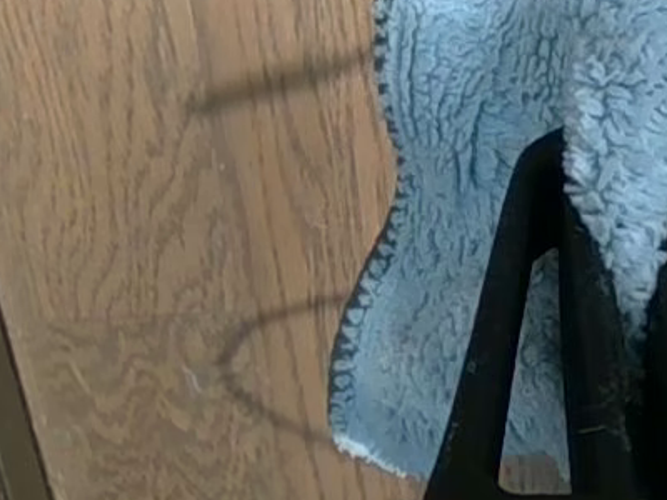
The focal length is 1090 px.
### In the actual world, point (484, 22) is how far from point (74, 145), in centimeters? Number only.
39.3

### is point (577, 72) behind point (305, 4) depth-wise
no

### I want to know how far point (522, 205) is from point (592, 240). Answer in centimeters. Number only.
0.9

